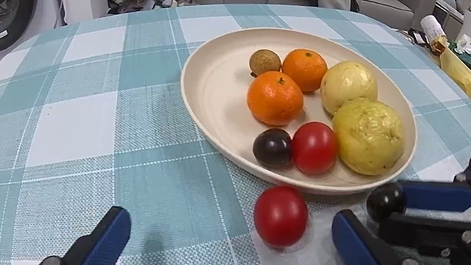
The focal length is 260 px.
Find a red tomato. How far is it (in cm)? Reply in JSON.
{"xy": [315, 145], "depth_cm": 14.5}
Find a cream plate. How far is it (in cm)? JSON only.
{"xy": [217, 77], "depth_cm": 21.9}
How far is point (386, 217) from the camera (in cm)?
11.8
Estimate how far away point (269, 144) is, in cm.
15.2
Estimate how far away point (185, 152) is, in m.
0.170
